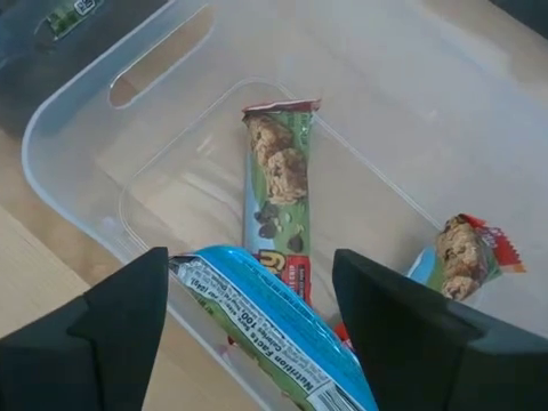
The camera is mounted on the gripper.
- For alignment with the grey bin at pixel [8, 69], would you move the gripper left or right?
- Left.
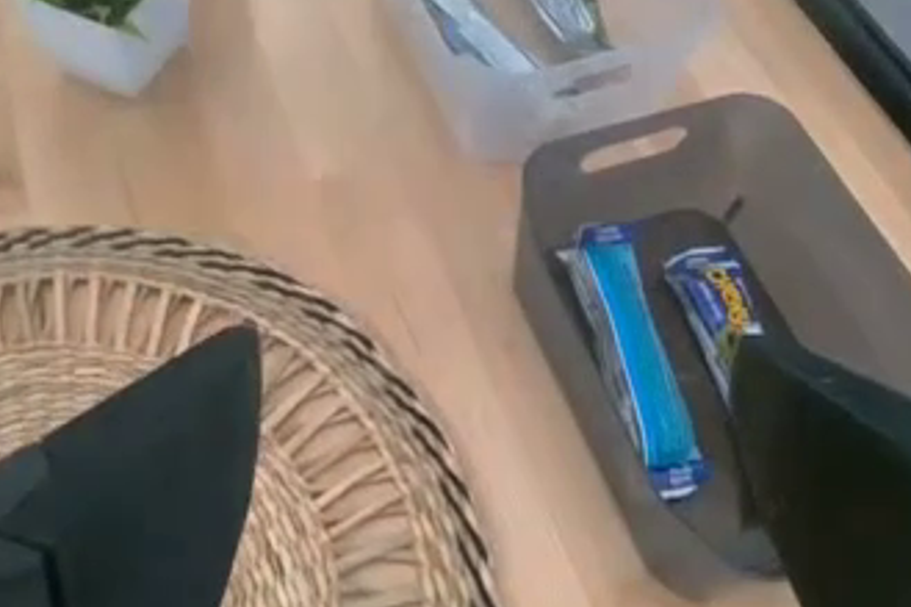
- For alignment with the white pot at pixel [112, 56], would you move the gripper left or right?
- Left.
